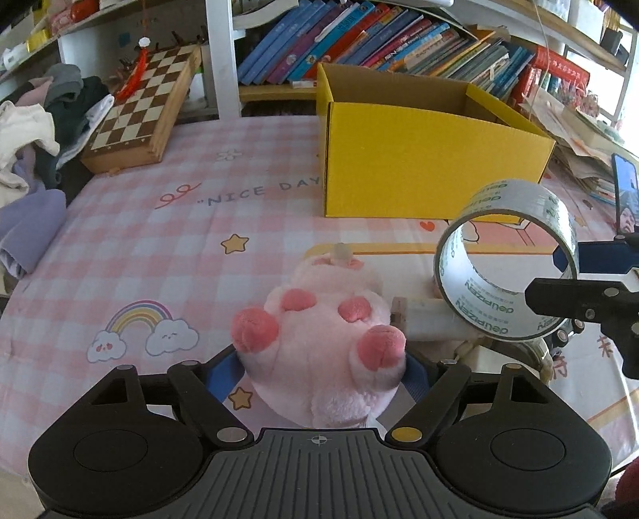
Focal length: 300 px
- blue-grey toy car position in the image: blue-grey toy car not visible
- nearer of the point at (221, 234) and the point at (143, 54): the point at (221, 234)
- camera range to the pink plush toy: 0.123 metres
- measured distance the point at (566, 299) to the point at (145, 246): 0.331 metres
